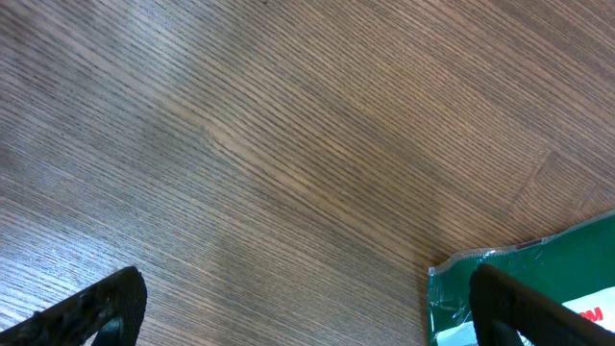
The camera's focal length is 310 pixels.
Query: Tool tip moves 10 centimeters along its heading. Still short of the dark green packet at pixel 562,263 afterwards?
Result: No
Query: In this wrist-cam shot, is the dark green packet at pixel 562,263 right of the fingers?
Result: Yes
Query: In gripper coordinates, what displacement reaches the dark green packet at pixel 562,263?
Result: 14.2 centimeters right, 4.8 centimeters down, 6.2 centimeters forward
